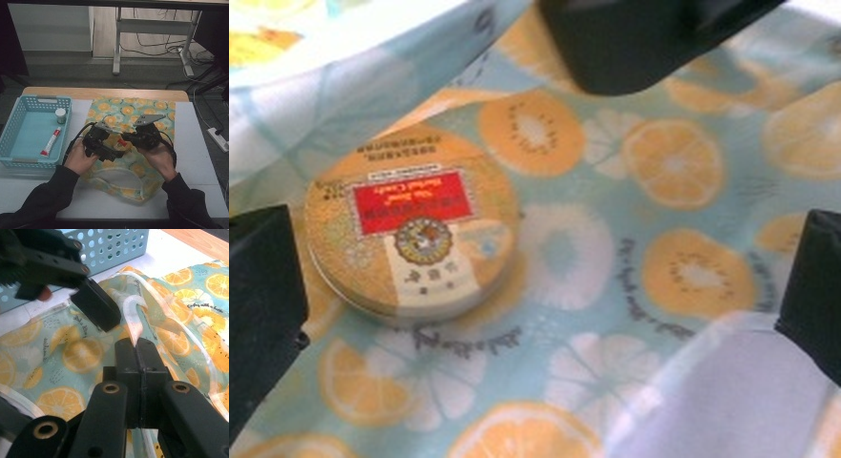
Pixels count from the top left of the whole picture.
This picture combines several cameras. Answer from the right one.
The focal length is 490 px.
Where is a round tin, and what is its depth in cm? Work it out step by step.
Location: (412, 223)
Edge pixels: (322, 275), (509, 181)
Size in pixels = √((509 − 322)² + (275 − 181)²) = 209 px
Physical size ≈ 7.0 cm
Depth = focal length × physical size ÷ size in pixels = 490 × 7.0 ÷ 209 = 16.4 cm
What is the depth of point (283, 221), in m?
0.081
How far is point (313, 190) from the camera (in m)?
0.159
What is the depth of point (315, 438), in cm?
14.6
